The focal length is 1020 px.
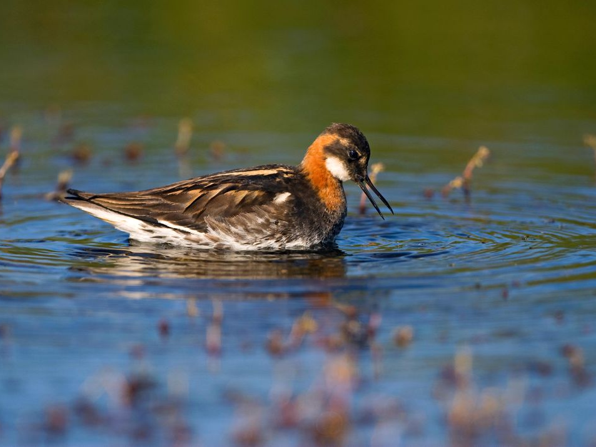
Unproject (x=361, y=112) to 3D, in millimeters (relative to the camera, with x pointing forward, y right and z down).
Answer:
(16177, 1012, -1766)

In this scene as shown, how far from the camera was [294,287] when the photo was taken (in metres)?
8.64

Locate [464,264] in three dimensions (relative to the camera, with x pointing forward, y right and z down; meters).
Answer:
(9.41, 1.53, 0.38)

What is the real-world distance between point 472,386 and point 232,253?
4488 millimetres

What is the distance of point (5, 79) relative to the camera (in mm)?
18132

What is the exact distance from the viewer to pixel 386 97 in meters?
17.1

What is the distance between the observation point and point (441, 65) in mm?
18934

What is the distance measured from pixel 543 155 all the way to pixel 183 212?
5.96 meters

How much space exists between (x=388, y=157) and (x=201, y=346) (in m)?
7.68

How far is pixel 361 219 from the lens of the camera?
12027 mm

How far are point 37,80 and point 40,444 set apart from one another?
13.5 meters

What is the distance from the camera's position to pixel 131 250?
409 inches

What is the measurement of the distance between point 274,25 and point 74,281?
13838 mm

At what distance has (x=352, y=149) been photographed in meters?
11.2

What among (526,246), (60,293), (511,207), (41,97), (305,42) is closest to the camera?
(60,293)

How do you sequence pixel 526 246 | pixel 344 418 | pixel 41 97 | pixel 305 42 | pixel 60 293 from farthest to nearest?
pixel 305 42, pixel 41 97, pixel 526 246, pixel 60 293, pixel 344 418

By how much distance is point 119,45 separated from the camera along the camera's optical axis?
66.4 ft

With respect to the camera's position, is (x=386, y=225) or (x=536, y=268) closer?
(x=536, y=268)

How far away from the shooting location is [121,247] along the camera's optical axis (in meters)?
10.5

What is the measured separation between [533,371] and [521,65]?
12868 mm

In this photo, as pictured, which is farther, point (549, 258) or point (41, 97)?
point (41, 97)

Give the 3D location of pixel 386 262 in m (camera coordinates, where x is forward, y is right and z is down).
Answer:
(9.58, 0.83, 0.37)

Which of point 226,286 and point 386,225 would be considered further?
point 386,225
